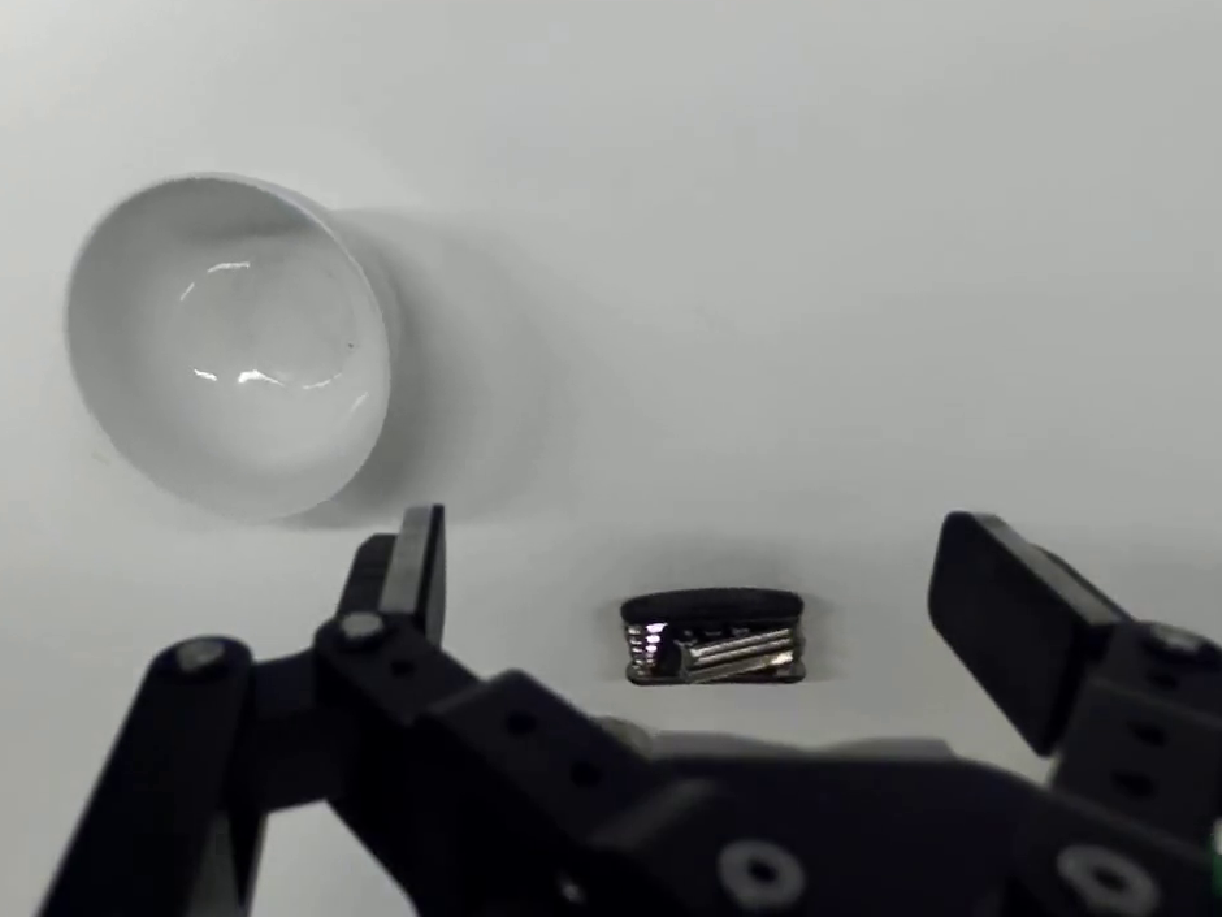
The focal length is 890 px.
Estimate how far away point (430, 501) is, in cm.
47.6
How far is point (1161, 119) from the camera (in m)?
0.352
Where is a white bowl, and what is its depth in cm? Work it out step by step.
Location: (226, 303)
Endpoints: (113, 440), (349, 251)
Size in the image = √((349 - 113)² + (440 - 251)²) = 302 px
True size ≈ 14.3 cm
Distance from the camera = focal length · true size / size in the image = 890 · 14.3 / 302 = 42.1 cm
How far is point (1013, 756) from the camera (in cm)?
45.3
